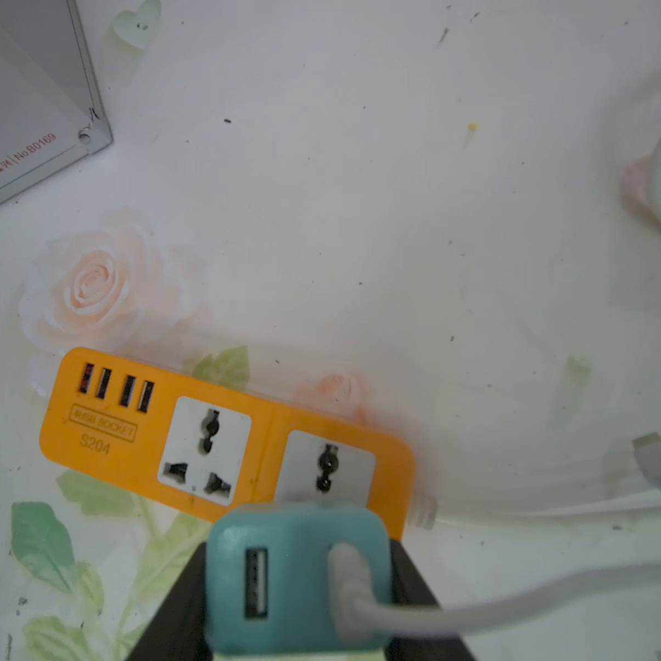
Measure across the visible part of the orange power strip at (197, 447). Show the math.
Physical size ≈ 15.7 cm
Edge pixels: (48, 405), (408, 508)
Size in the image = √((408 − 48)² + (508 − 405)²) = 374 px
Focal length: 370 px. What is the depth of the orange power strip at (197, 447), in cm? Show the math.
Depth = focal length × physical size ÷ size in the image = 370 × 15.7 ÷ 374 = 15.5 cm
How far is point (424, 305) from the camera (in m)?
0.172
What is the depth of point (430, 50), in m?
0.191
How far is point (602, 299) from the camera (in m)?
0.158
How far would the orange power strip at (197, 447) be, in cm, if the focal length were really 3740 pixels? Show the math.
Depth = focal length × physical size ÷ size in the image = 3740 × 15.7 ÷ 374 = 157.0 cm
